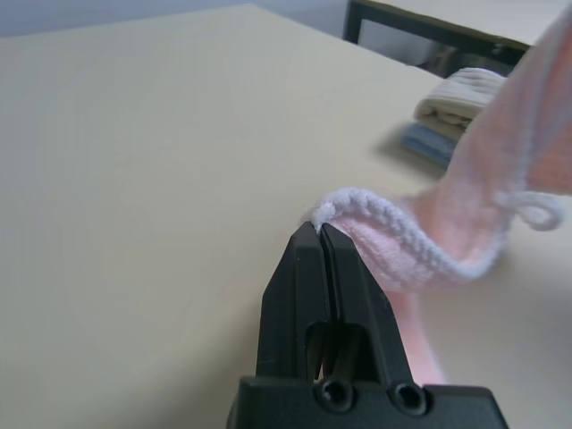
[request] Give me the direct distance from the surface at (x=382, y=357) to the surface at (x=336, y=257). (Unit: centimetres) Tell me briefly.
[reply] It's about 3.4cm.
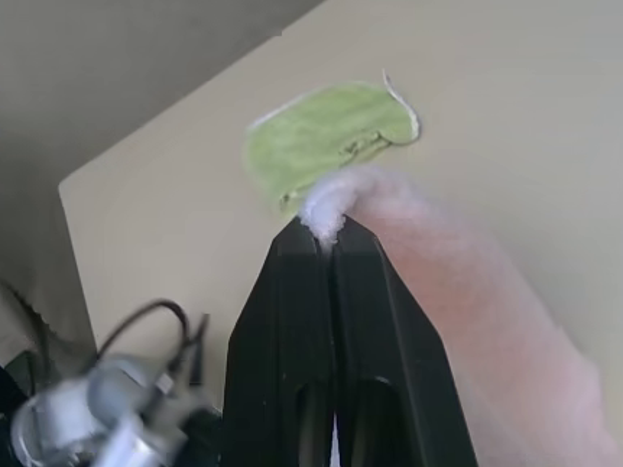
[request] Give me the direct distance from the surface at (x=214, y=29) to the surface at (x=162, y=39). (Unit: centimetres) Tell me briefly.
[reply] It's about 10.8cm.
